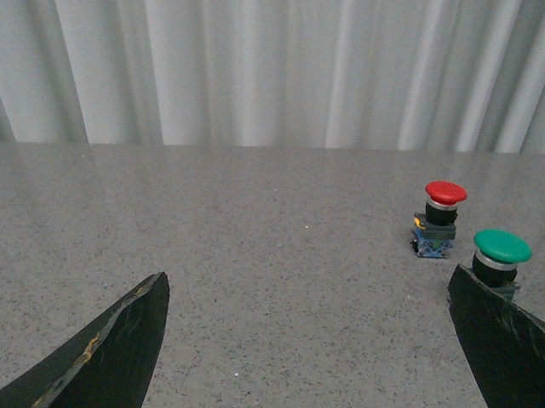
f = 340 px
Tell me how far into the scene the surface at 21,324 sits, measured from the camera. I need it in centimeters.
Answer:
28.0 centimeters
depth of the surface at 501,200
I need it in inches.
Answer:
18.9 inches
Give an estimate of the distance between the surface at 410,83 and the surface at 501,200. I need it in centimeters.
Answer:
26.3 centimeters
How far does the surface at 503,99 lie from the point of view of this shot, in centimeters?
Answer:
63.1 centimeters
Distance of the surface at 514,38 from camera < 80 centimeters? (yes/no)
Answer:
Yes
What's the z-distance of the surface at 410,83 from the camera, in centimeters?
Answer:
61.1 centimeters
